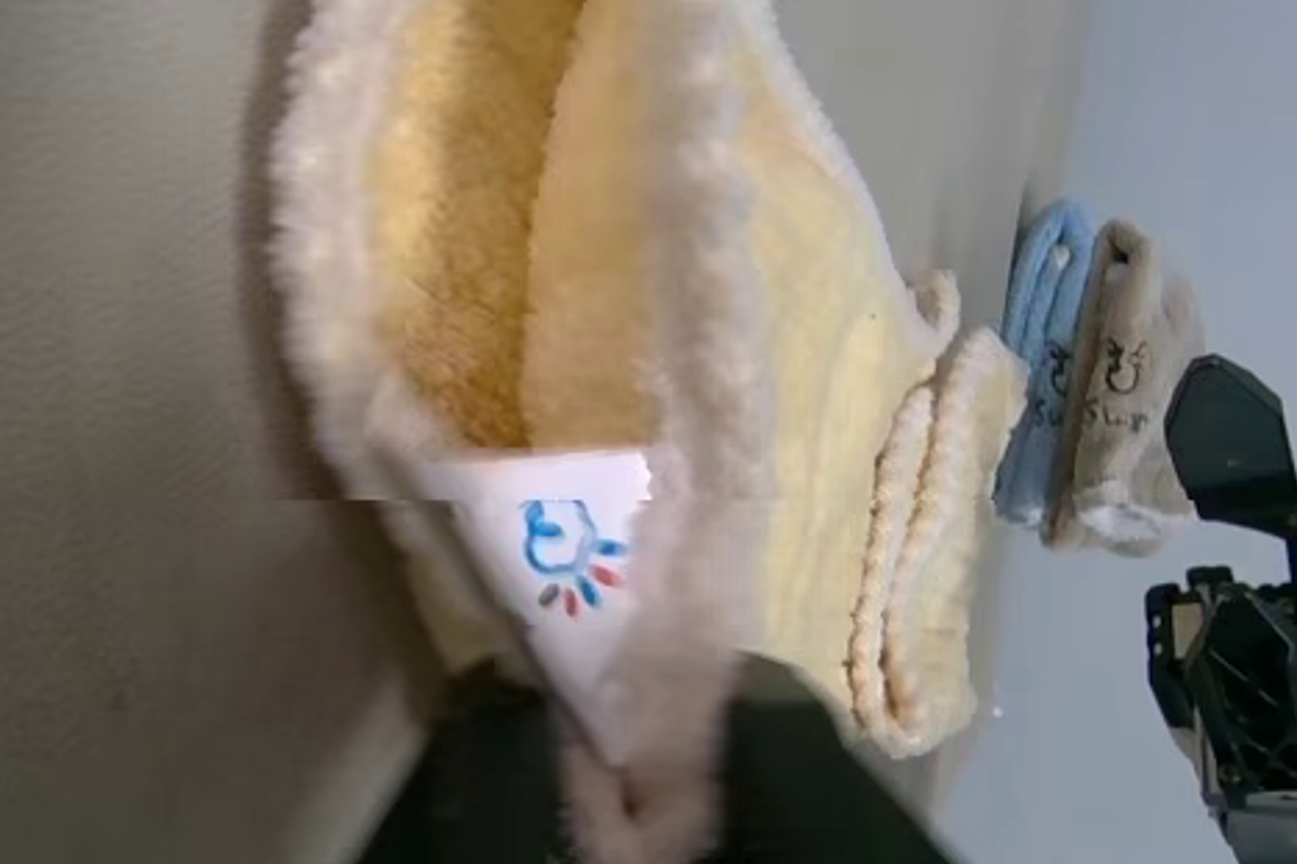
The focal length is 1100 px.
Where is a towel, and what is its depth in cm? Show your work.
Position in the image: (1045, 287)
Edge pixels: (1007, 517), (1062, 202)
Span in the image = √((1062 − 1007)² + (517 − 202)²) = 320 px
Actual span ≈ 15.1 cm
Distance = focal length × actual span ÷ span in the image = 1100 × 15.1 ÷ 320 = 51.9 cm
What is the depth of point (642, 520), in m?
0.094
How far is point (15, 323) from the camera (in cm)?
8.0
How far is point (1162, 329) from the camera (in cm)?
51.2
